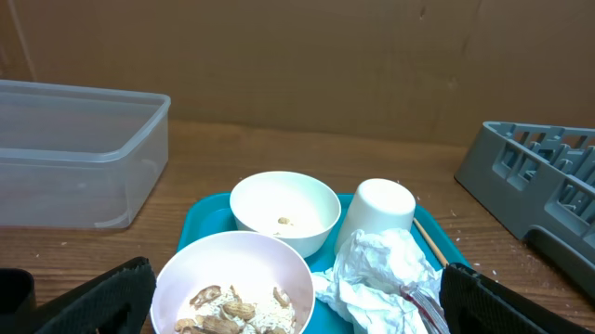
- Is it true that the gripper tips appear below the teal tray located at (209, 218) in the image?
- yes
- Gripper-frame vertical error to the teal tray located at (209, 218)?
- down: 138 mm
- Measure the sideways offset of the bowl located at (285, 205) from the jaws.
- left: 15 mm
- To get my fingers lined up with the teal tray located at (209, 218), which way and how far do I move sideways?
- left: 104 mm
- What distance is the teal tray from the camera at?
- about 355 mm
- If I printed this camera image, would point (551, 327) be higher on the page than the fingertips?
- no
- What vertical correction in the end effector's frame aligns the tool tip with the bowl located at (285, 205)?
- down: 131 mm
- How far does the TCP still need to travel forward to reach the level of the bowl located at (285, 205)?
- about 239 mm
